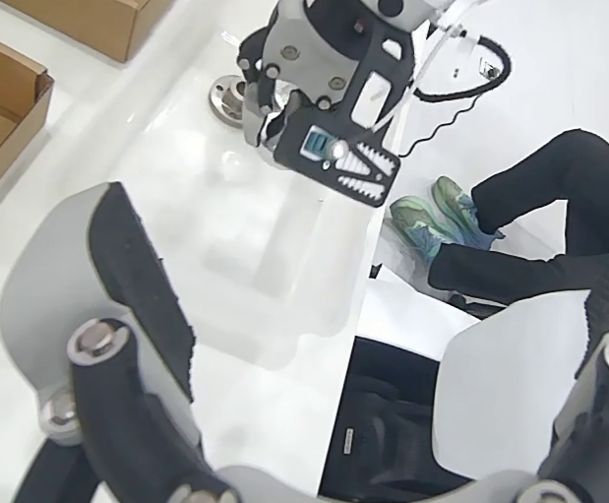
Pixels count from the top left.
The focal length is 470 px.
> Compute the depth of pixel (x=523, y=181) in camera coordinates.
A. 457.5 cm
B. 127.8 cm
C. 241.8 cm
B
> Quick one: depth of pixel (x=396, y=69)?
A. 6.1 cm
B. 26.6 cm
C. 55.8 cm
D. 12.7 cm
B
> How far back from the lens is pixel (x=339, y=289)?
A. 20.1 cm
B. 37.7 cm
B
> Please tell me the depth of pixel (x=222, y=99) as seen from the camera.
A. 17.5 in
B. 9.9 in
A
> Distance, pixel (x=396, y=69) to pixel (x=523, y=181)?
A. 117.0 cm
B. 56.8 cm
A
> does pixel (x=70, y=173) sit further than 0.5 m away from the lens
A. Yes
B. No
B
